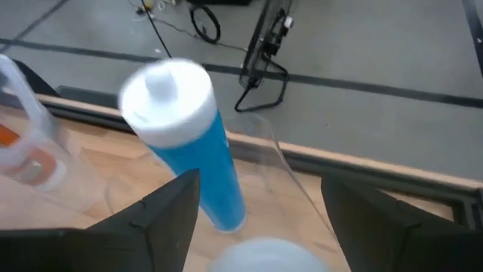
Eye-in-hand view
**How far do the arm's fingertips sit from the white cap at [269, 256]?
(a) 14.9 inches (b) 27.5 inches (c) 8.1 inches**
c

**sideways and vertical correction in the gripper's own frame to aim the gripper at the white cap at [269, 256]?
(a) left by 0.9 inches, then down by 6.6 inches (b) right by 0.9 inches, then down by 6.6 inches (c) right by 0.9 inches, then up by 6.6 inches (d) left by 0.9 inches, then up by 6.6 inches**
b

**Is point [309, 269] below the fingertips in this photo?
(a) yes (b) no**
a

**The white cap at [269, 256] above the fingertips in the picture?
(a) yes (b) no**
b

